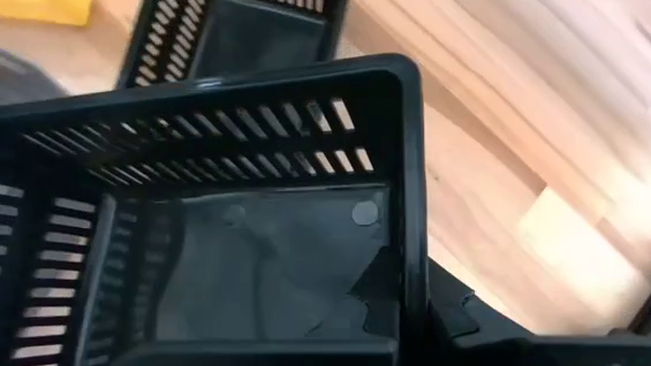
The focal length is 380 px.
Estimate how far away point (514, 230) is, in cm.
29.6
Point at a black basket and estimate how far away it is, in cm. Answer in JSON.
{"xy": [213, 31], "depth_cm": 27.5}
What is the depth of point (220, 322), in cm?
17.9
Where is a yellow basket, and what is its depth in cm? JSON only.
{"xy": [58, 5], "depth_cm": 25.9}
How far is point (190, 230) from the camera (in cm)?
19.4
